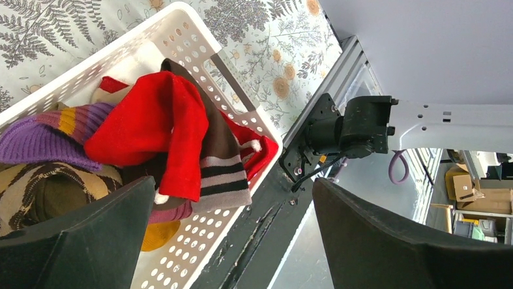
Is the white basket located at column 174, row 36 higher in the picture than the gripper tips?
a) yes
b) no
a
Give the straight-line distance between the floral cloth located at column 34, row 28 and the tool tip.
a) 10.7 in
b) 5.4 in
a
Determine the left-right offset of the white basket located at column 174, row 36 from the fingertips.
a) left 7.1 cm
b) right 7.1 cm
a
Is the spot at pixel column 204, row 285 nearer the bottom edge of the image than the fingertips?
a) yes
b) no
a
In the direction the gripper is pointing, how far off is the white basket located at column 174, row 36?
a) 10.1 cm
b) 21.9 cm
b
